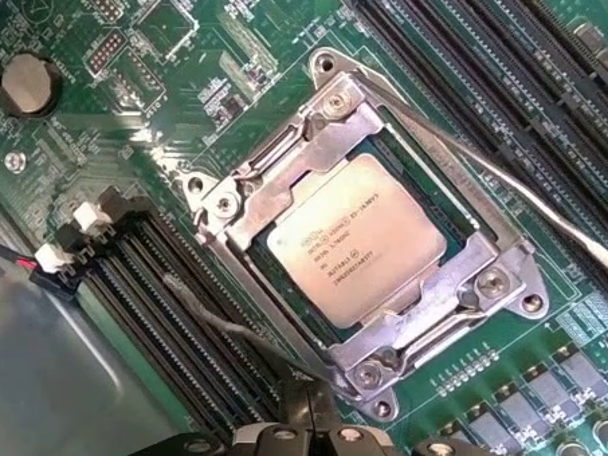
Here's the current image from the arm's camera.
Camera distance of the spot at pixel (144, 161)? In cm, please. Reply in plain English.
The range from the camera to the spot at pixel (144, 161) is 17.7 centimeters.

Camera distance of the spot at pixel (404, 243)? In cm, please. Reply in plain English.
The range from the camera to the spot at pixel (404, 243) is 15.8 centimeters.

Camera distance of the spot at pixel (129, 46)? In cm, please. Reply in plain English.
The range from the camera to the spot at pixel (129, 46) is 17.5 centimeters.

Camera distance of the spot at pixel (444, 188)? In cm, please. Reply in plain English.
The range from the camera to the spot at pixel (444, 188) is 15.5 centimeters.

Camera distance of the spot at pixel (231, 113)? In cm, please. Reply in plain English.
The range from the camera to the spot at pixel (231, 113) is 17.1 centimeters.

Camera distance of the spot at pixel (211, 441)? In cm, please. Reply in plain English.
The range from the camera to the spot at pixel (211, 441) is 10.1 centimeters.

